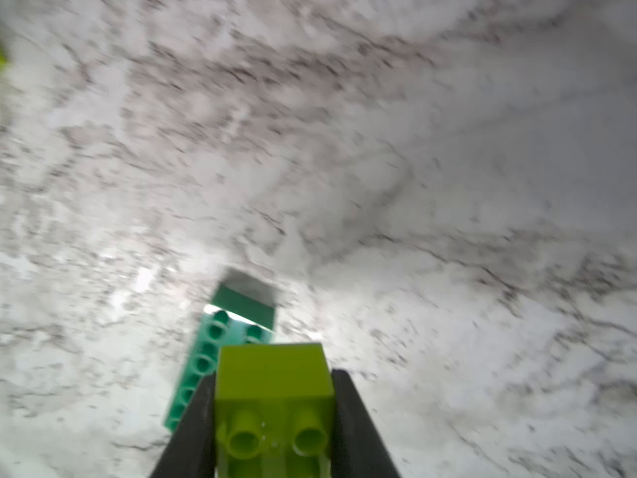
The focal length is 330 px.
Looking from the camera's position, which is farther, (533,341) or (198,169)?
(533,341)

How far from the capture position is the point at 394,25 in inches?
5.47

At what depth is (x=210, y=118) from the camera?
0.140 metres

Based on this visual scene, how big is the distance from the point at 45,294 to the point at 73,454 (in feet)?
0.285

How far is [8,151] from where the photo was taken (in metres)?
0.134

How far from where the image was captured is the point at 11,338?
15.4 centimetres

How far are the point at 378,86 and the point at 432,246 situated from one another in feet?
0.237

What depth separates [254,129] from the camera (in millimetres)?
143

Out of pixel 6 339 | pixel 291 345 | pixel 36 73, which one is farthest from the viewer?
pixel 6 339

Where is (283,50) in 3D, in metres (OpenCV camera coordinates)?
(-0.016, -0.077, 0.137)

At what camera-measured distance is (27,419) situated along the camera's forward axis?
165 millimetres

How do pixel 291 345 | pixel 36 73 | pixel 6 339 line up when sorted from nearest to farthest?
pixel 291 345
pixel 36 73
pixel 6 339

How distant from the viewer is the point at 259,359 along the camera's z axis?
9.2cm

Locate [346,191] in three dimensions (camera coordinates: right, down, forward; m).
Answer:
(0.012, -0.021, 0.153)

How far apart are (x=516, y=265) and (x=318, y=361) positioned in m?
0.118

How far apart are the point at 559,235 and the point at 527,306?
0.033 meters

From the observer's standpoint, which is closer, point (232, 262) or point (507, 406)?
point (232, 262)

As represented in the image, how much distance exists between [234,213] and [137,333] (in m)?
0.078

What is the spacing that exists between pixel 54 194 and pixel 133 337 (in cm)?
7.7

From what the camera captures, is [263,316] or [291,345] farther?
[263,316]

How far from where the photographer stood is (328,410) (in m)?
0.085

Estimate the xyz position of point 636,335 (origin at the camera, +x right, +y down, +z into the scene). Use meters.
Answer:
(0.143, 0.040, 0.179)

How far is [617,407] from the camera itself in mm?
187
